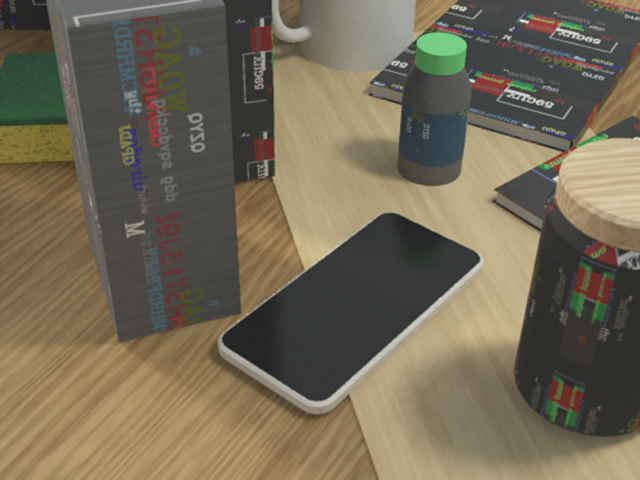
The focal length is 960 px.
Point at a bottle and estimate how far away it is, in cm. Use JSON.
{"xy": [434, 112], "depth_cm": 58.3}
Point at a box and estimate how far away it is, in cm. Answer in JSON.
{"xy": [153, 155], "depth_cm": 44.2}
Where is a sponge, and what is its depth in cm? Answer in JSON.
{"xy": [32, 110], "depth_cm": 61.9}
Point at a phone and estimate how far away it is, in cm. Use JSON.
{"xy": [349, 311], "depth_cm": 51.1}
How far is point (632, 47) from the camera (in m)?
0.75
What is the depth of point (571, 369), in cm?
43.0
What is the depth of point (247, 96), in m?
0.58
